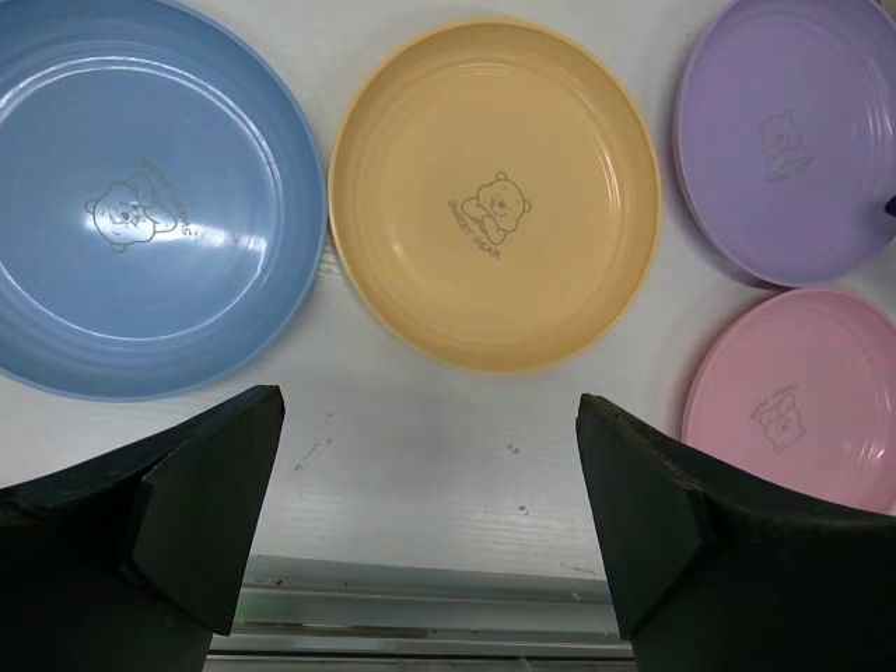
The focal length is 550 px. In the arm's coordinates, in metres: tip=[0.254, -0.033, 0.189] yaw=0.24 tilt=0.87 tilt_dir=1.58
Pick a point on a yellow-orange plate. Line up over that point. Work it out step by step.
Yellow-orange plate: pixel (496, 175)
Spot straight below the gripper: (361, 356)
Offset right in the picture ≈ 0.079 m
Offset up in the picture ≈ 0.107 m
Picture right, in the arm's axes = (cos(yaw), sin(yaw)) = (cos(0.24), sin(0.24)) = (0.971, 0.238)
Picture up, in the arm's axes = (-sin(yaw), cos(yaw)) = (-0.238, 0.971)
Move = offset right × picture right + offset up × picture up = 0.079 × (0.971, 0.238) + 0.107 × (-0.238, 0.971) = (0.051, 0.123) m
New position = tip + move = (0.254, -0.033) + (0.051, 0.123) = (0.305, 0.090) m
Length of the move = √(0.051² + 0.123²) = 0.133 m
Already lined up (within 0.02 m)? 0.133 ≥ 0.02, so no
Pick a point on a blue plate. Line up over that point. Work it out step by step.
Blue plate: pixel (163, 199)
Spot straight below the gripper: (361, 356)
Offset right in the picture ≈ -0.104 m
Offset up in the picture ≈ 0.084 m
Picture right, in the arm's axes = (cos(yaw), sin(yaw)) = (cos(0.24), sin(0.24)) = (0.971, 0.238)
Picture up, in the arm's axes = (-sin(yaw), cos(yaw)) = (-0.238, 0.971)
Move = offset right × picture right + offset up × picture up = -0.104 × (0.971, 0.238) + 0.084 × (-0.238, 0.971) = (-0.121, 0.057) m
New position = tip + move = (0.254, -0.033) + (-0.121, 0.057) = (0.133, 0.024) m
Length of the move = √((-0.121)² + 0.057²) = 0.134 m
Already lined up (within 0.02 m)? 0.134 ≥ 0.02, so no
